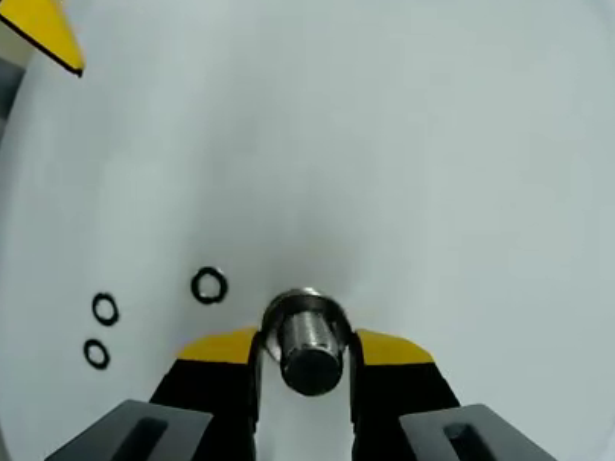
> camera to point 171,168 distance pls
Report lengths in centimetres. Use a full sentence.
The camera sees point 171,168 at a depth of 15.1 centimetres.
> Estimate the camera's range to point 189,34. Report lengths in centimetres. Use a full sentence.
The range from the camera to point 189,34 is 15.5 centimetres.
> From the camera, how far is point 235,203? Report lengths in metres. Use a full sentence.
Relative to the camera, point 235,203 sits at a depth of 0.153 metres.
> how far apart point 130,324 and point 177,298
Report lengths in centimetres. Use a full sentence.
The actual distance between point 130,324 and point 177,298 is close to 3.3 centimetres.
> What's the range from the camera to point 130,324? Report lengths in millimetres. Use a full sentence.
Point 130,324 appears at a camera distance of 147 millimetres.
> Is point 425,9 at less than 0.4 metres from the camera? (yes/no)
Yes
